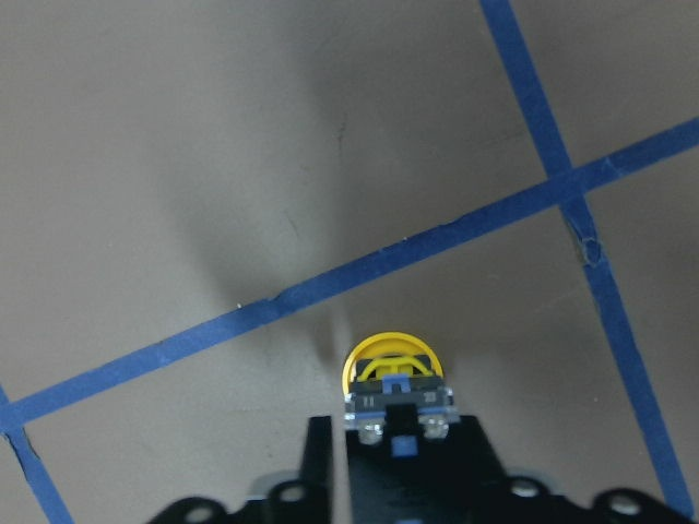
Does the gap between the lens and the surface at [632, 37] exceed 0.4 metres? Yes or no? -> no
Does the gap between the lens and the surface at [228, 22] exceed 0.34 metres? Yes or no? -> no
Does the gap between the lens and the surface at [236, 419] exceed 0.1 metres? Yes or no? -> yes
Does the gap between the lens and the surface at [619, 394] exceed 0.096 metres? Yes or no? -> yes
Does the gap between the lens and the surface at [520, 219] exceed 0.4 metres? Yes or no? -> no
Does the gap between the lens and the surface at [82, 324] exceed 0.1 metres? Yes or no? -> yes
